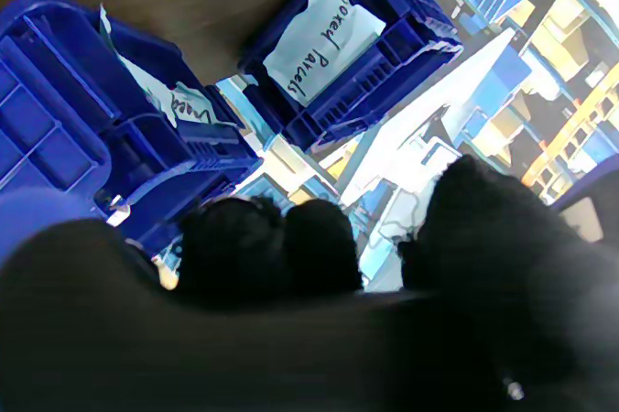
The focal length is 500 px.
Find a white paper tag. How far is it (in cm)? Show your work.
Position in the image: (335, 28)
Edge pixels: (278, 84), (349, 2)
Apparent size = sqrt((349 - 278)**2 + (84 - 2)**2) = 108 px
Physical size ~ 12.1 cm
Distance = focal length * physical size / apparent size = 500 * 12.1 / 108 = 56.0 cm
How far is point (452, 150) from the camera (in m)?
0.92
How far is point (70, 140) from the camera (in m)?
0.27
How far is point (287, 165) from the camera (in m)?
0.72
